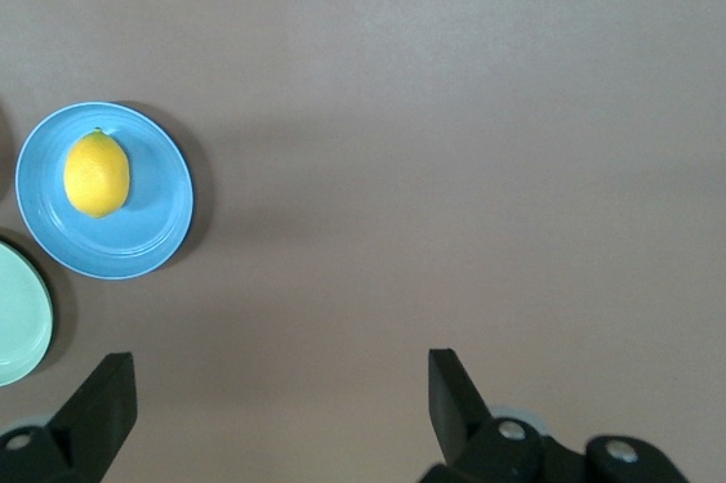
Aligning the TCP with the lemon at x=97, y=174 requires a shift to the left.
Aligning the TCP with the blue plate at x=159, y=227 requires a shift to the left.
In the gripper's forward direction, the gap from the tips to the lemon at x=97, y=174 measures 34 cm.
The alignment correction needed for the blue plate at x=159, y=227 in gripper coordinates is 16 cm left and 4 cm down.
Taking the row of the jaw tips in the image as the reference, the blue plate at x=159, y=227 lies above it.
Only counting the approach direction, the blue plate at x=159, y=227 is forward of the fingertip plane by 39 cm.
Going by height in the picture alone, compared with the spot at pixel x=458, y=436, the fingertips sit higher.
